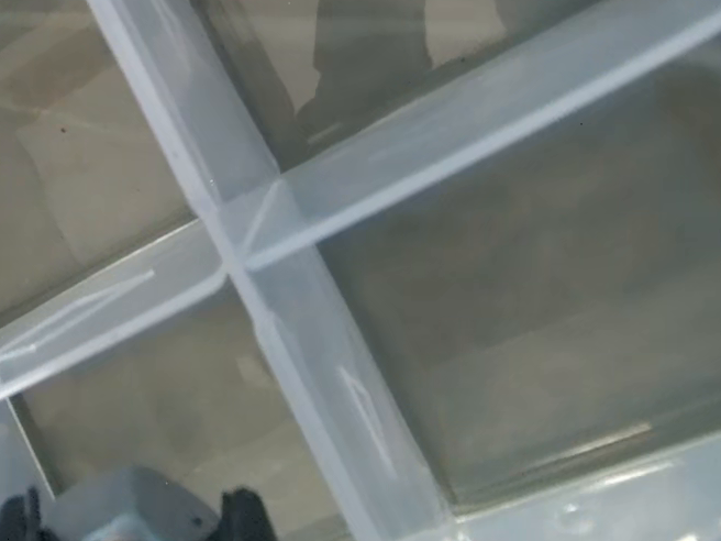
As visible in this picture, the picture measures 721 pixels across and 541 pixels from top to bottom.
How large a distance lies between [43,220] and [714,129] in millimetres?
120

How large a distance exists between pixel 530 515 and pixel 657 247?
47 millimetres

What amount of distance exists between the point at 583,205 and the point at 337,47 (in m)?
0.048

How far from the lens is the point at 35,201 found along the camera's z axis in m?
0.143

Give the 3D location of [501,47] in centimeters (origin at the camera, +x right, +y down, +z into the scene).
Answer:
(2.3, -3.6, 13.5)

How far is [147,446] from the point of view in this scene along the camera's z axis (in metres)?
0.156

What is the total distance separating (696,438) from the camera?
0.150 metres

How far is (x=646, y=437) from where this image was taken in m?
0.152

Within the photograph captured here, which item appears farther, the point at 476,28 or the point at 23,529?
the point at 476,28

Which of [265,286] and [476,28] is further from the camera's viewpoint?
[476,28]

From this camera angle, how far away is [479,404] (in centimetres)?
15.2

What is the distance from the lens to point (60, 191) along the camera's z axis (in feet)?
0.467

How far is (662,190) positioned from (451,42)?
0.132 feet

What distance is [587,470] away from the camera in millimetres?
152

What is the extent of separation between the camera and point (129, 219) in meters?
0.144

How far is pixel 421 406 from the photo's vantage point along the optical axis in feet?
0.498

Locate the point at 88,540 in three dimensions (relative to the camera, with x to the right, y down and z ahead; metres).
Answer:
(-0.031, 0.029, 0.086)

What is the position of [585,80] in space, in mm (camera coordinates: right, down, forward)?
(22, -19, 85)

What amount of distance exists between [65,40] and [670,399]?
0.122m
